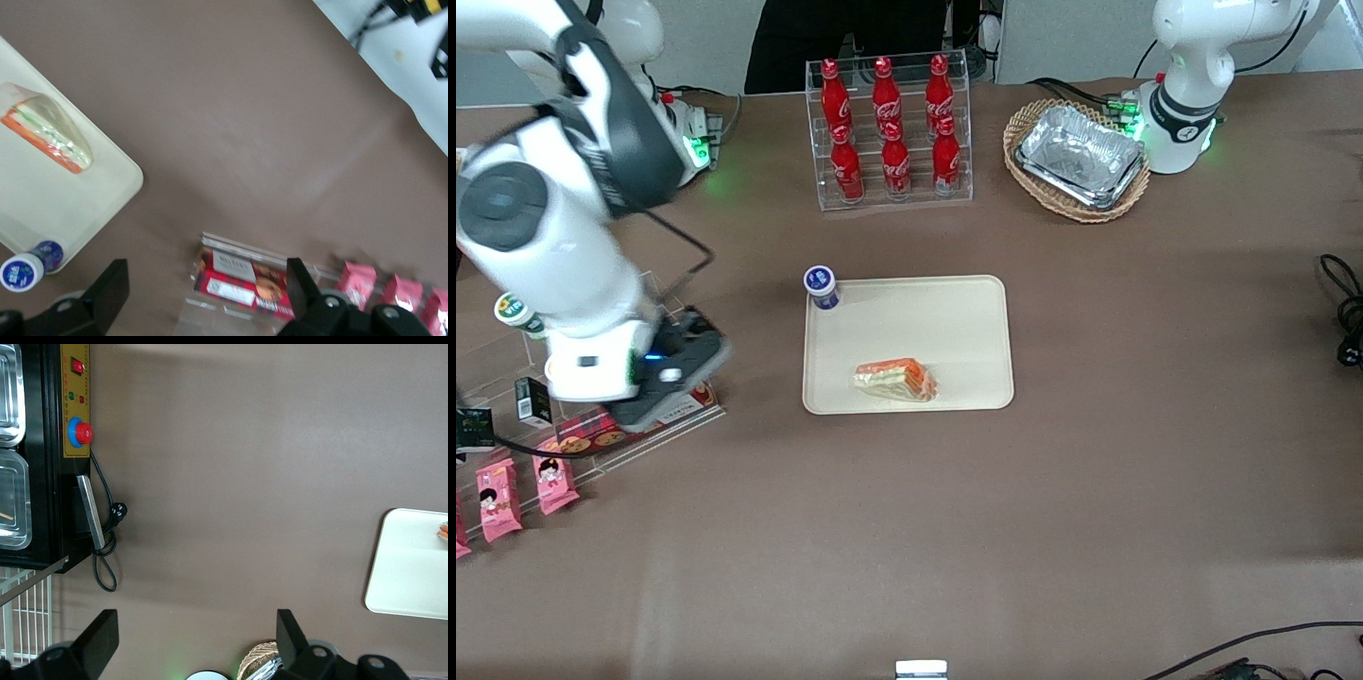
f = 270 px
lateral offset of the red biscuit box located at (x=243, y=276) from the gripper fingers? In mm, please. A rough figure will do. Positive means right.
35

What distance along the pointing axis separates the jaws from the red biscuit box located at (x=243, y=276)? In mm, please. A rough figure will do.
252

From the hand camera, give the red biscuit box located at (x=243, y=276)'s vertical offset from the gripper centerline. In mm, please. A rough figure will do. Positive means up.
-151

